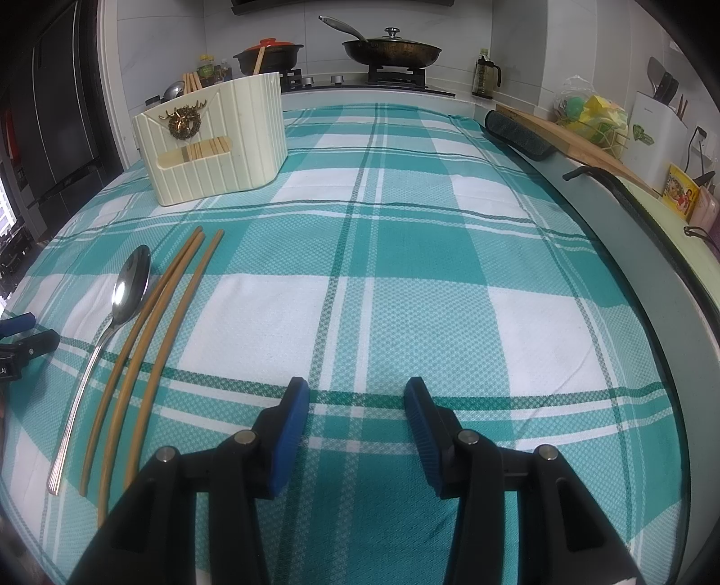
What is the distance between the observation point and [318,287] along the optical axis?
0.164m

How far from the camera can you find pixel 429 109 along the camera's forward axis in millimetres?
520

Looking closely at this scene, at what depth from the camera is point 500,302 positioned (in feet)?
0.504

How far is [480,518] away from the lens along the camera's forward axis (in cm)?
4.4

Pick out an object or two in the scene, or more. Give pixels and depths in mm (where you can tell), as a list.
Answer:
- stove [360,79]
- metal spoon [112,324]
- cream ribbed utensil holder [211,139]: 205 mm

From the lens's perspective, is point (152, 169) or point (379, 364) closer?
point (379, 364)

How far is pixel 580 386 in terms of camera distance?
4.45 inches

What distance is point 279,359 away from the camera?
133 millimetres

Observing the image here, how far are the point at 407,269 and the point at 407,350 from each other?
2.35 inches

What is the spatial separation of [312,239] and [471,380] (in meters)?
0.140

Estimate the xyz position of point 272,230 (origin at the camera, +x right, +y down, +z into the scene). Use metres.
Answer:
(-0.064, -0.064, 0.204)

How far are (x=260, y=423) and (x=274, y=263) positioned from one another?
12.0 cm

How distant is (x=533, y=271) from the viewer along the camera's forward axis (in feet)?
0.566

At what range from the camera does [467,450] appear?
2.69 inches

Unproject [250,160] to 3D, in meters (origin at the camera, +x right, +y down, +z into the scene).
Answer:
(-0.104, -0.150, 0.232)

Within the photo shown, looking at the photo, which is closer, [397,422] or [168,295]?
[397,422]

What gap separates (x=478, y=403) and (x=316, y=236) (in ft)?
0.502
